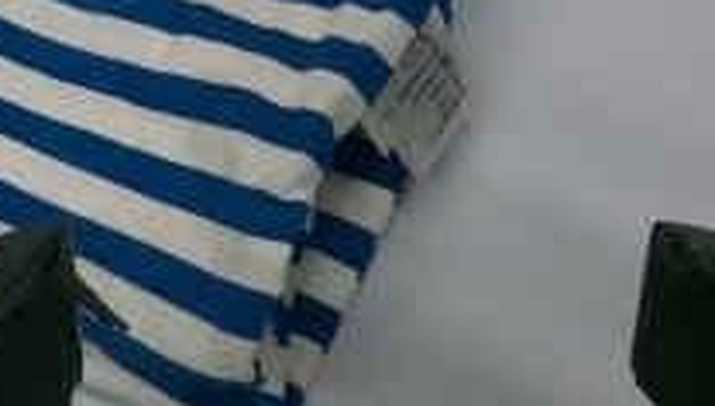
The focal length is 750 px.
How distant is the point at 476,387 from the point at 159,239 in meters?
0.074

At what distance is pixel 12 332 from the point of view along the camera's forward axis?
0.072 meters

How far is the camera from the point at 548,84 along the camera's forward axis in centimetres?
18.3

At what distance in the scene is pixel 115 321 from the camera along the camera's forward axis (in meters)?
0.147

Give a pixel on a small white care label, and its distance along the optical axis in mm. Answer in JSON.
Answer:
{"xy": [424, 98], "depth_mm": 161}

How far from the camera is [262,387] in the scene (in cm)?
15.4

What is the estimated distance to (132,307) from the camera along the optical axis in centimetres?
14.8

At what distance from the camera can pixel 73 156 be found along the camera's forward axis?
0.166m

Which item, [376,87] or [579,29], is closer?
[376,87]

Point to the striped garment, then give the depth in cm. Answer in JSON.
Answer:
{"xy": [146, 94], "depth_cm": 16.5}

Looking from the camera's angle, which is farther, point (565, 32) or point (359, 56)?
point (565, 32)

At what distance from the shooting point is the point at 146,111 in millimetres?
164

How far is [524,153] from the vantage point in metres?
0.178

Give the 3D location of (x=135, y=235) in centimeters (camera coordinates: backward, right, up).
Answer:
(-15.4, -4.7, -0.7)

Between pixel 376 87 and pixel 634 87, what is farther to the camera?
pixel 634 87

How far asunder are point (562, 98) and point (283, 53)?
0.228 ft

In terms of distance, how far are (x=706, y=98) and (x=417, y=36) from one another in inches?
2.84

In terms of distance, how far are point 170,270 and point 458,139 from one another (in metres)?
0.075

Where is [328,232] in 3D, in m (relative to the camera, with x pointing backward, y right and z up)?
(-0.167, -0.007, -0.007)
